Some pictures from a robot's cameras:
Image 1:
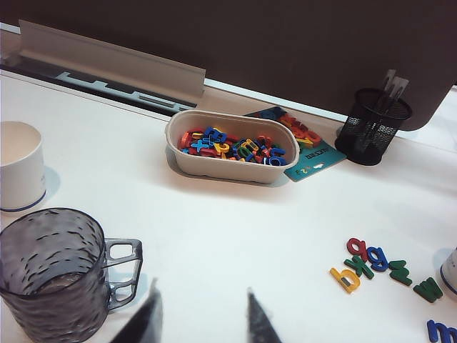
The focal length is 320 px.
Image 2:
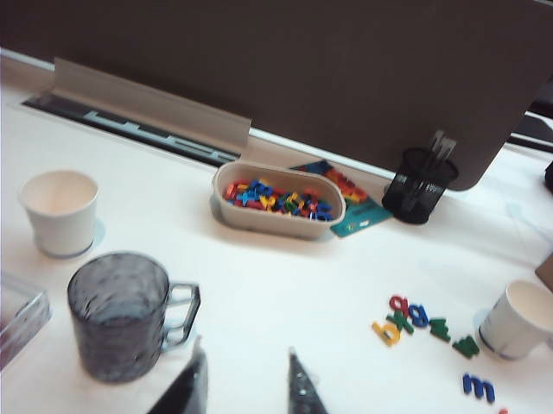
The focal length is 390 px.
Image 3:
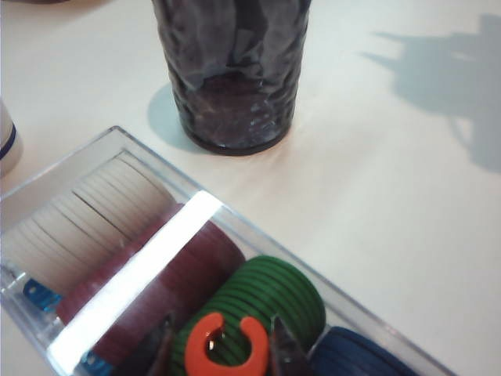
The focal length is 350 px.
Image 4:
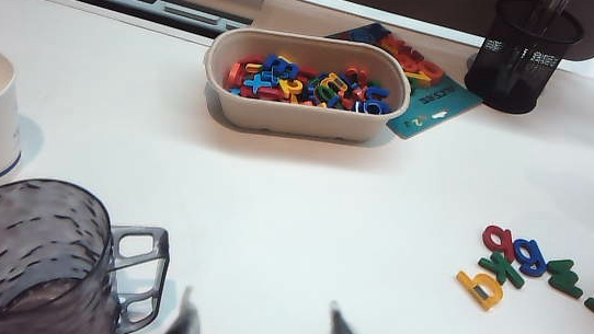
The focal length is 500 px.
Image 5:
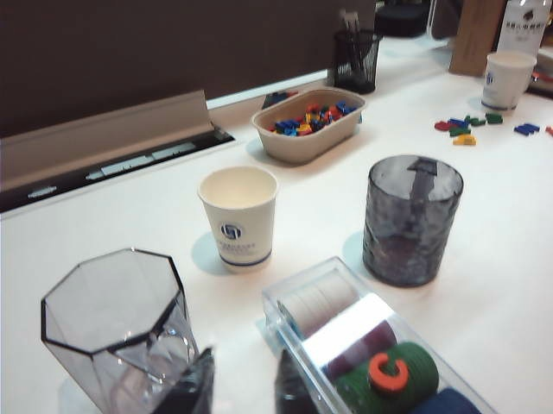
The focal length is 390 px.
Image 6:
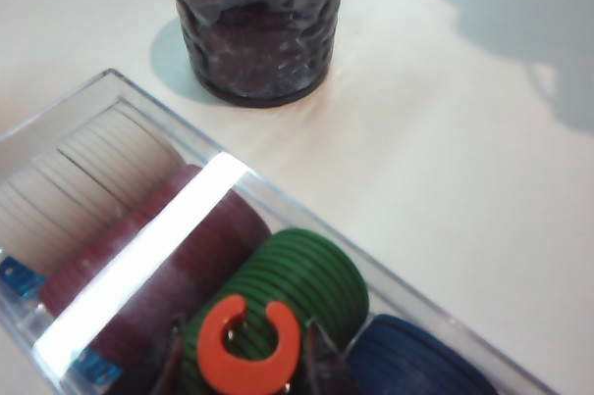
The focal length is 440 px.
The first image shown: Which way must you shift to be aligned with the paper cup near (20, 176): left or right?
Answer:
Left
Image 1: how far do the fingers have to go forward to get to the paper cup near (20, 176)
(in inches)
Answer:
About 8.1 inches
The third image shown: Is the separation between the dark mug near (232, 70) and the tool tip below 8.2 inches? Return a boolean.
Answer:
True
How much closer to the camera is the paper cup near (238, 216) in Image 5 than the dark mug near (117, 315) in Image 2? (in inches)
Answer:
2.5 inches
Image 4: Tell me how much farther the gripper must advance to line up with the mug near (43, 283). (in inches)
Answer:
About 5.8 inches
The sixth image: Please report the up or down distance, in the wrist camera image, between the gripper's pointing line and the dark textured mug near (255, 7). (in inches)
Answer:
1.9 inches up
